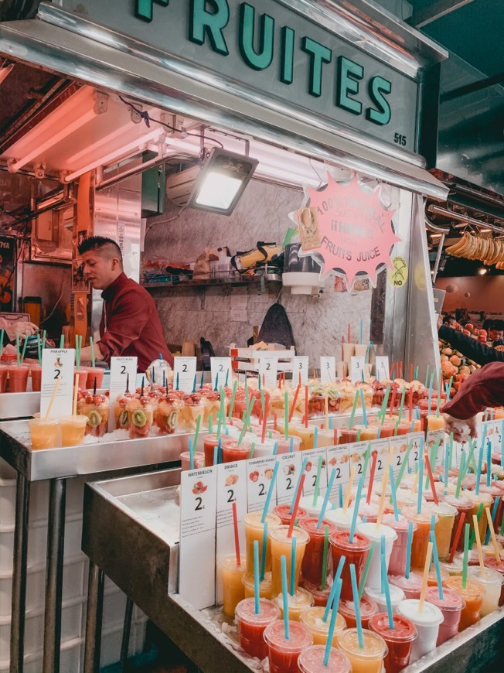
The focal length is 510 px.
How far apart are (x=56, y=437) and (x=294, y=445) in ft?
3.40

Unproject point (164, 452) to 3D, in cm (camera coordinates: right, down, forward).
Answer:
(-41, 55, 240)

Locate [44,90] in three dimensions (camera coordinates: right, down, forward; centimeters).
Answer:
(-153, -182, 376)

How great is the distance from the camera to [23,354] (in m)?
2.97

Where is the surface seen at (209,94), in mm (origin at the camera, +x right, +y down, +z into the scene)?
(-195, -1117, 2354)

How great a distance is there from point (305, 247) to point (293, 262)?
1.50 metres

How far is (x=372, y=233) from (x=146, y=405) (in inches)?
85.8

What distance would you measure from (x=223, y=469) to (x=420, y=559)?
74cm

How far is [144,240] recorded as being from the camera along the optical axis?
8883 mm

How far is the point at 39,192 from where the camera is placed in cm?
708

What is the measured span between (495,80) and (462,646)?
3552 mm

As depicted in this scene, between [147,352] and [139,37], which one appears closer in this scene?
[139,37]

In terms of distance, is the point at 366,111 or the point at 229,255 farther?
the point at 229,255

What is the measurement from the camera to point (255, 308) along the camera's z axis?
618cm

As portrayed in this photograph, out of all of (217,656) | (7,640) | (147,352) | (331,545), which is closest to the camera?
(217,656)

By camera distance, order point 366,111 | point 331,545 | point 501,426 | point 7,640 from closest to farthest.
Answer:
point 331,545, point 7,640, point 501,426, point 366,111

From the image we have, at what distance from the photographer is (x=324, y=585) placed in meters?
1.45

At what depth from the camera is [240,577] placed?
4.66ft

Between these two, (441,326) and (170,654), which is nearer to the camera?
(170,654)

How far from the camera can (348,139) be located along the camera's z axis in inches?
125

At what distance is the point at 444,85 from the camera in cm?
392

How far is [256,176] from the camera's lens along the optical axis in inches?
173

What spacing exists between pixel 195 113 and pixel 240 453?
5.01 ft
